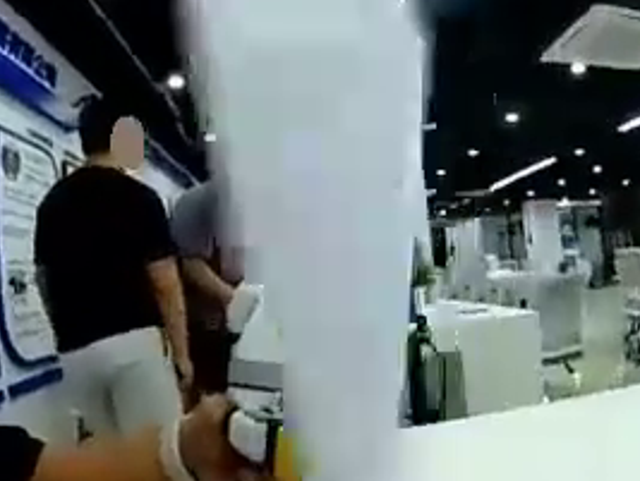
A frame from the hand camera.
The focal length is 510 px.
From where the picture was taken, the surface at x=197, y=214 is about 203.7 centimeters away.
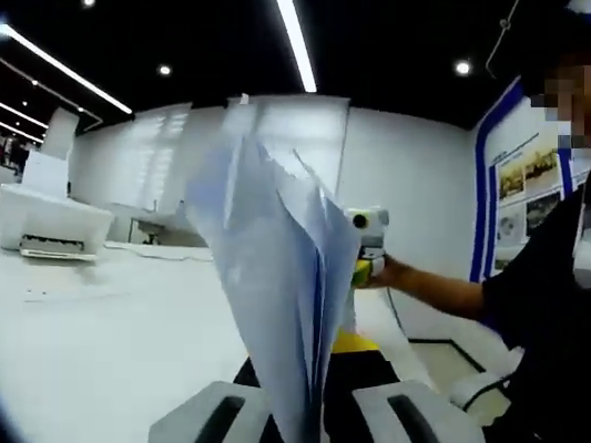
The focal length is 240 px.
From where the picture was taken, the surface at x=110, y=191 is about 330.5 centimeters away.
